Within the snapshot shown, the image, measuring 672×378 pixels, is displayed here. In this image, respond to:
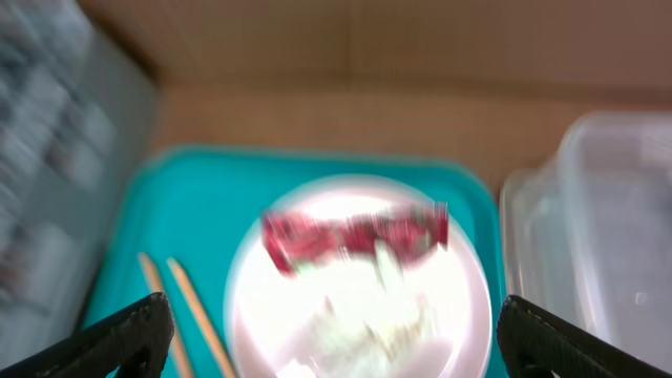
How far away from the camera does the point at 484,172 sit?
0.964 feet

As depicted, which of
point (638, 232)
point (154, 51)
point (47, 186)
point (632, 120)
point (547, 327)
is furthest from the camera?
point (154, 51)

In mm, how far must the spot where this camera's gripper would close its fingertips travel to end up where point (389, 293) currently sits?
174

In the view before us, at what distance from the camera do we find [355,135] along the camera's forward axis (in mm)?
316

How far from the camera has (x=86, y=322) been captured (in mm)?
251

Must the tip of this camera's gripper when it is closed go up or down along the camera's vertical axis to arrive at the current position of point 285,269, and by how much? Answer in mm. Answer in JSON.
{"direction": "down", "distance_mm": 28}

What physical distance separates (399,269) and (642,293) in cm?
17.6

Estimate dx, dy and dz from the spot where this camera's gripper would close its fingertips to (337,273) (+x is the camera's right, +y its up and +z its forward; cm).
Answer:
(0.4, -3.2, 17.0)

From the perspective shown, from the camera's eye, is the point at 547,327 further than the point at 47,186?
No

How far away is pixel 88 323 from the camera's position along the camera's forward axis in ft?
0.826

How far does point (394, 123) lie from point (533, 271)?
0.554 feet

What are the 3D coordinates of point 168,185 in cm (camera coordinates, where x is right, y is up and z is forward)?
(-14.5, 0.2, 29.9)

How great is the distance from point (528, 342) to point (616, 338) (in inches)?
8.97

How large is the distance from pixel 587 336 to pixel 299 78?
31.9cm

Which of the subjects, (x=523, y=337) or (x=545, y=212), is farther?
(x=545, y=212)

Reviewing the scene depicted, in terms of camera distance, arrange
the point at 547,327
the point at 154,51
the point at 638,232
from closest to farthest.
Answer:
the point at 547,327 < the point at 638,232 < the point at 154,51

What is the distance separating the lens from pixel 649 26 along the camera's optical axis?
10.29 inches

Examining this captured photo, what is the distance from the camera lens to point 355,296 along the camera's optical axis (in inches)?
10.16

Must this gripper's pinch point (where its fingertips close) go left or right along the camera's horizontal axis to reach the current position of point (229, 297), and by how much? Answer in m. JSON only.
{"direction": "left", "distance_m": 0.081}

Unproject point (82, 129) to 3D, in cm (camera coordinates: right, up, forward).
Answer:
(-19.0, 4.4, 25.5)

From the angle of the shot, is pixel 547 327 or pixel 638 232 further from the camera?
pixel 638 232

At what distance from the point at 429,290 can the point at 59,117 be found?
0.969 ft

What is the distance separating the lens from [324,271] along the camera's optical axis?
265 mm

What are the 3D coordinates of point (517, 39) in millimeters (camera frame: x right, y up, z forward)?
(153, 123, 281)

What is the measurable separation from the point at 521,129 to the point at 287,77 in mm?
227

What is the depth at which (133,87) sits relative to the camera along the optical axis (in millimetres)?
307

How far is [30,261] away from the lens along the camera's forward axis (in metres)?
0.219
